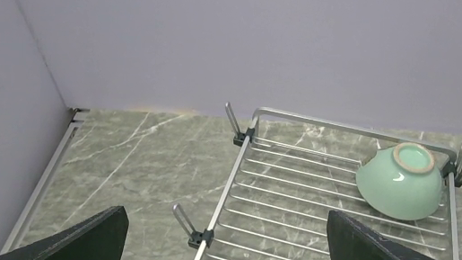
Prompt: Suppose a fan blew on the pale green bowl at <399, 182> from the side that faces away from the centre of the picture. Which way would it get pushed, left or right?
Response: left

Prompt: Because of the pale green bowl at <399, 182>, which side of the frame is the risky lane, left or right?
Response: right

